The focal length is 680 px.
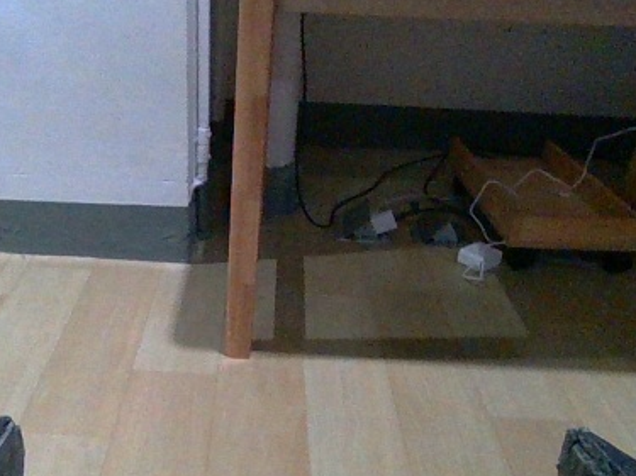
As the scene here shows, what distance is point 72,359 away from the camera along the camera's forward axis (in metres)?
0.911

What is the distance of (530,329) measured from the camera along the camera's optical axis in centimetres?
110.6

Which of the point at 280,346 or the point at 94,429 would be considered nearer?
the point at 94,429

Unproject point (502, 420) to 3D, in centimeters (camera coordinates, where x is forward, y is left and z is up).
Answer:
(90.5, -24.1, -24.2)

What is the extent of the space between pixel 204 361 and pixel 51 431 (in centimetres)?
23.6

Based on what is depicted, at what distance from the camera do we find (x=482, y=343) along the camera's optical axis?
1057mm

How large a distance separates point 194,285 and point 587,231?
2.288ft

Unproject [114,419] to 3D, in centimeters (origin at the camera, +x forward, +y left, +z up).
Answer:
(82.1, 25.8, -23.0)

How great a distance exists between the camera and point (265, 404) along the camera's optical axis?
88.0 cm

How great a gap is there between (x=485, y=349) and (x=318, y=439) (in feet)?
1.098

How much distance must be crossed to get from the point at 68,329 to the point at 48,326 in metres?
0.032

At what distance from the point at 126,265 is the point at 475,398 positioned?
0.615 m

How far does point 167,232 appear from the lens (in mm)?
1186

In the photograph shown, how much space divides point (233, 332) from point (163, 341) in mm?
120

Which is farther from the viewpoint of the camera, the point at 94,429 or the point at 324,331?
the point at 324,331

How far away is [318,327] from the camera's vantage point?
1.041 m

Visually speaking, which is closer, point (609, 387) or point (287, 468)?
point (287, 468)

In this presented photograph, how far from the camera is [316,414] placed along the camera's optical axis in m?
0.872

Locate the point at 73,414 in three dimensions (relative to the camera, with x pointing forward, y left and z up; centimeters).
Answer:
(81.8, 31.1, -22.5)

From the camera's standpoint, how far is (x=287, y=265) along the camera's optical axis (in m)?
1.200

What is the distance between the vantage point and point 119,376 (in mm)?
891
